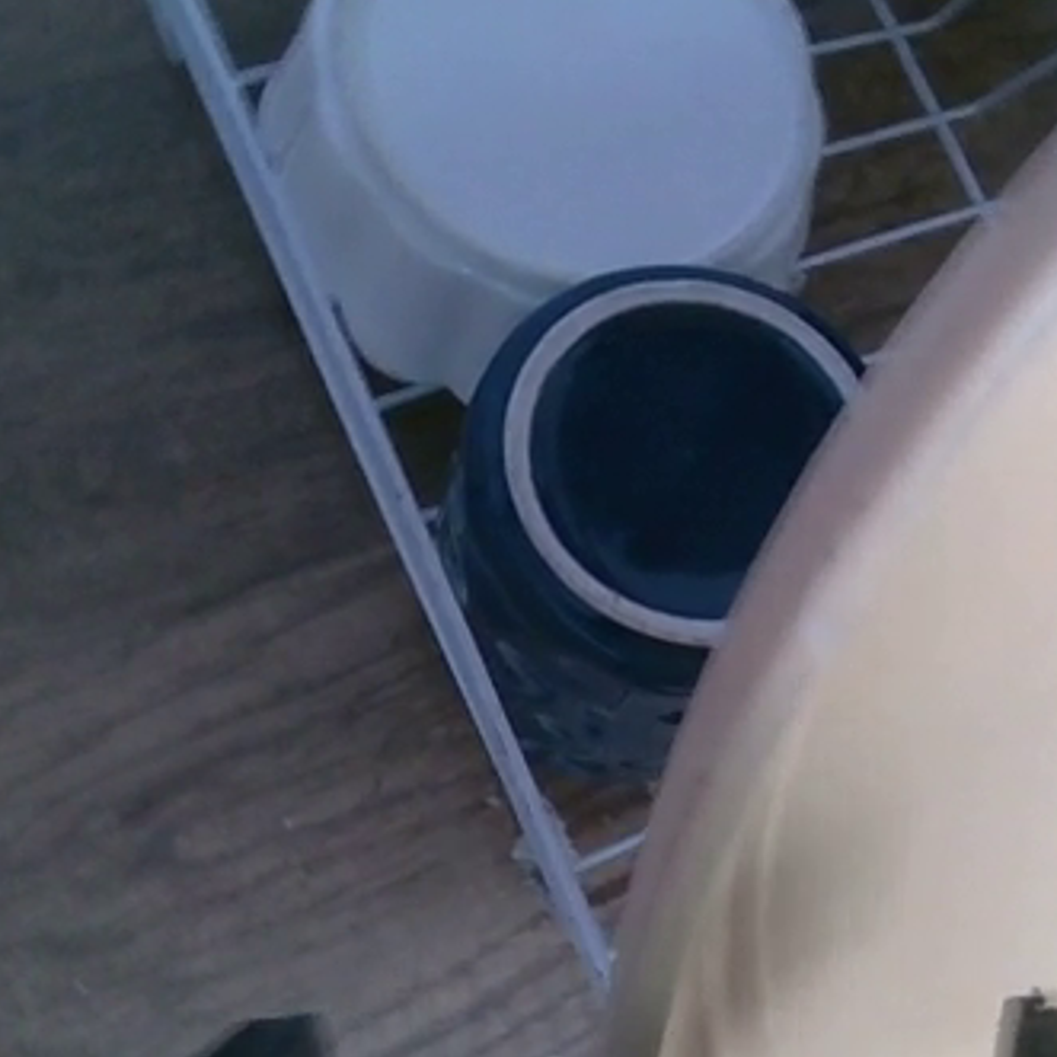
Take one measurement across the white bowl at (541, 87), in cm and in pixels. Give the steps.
Actual size ≈ 12.9 cm
Edges: (282, 190), (794, 11)
Size in the image = √((794 − 282)² + (190 − 11)²) = 542 px
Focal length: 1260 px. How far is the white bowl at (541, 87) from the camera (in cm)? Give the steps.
Distance = focal length × actual size / size in the image = 1260 × 12.9 / 542 = 30.0 cm
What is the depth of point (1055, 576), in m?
0.102
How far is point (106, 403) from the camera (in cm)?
29.7
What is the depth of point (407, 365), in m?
0.300
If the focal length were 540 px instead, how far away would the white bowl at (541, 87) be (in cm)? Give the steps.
Distance = focal length × actual size / size in the image = 540 × 12.9 / 542 = 12.9 cm
